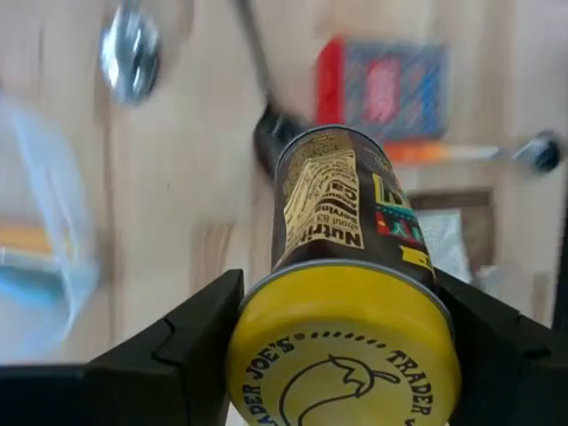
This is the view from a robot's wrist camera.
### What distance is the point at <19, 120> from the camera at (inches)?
Approx. 10.3 inches

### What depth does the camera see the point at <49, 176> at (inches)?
Approx. 10.5 inches

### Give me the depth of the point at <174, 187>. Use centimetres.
Approx. 28.0 centimetres

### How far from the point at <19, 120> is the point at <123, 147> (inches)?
Approx. 2.7 inches

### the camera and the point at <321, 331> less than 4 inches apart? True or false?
True

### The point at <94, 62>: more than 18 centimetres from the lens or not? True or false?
True

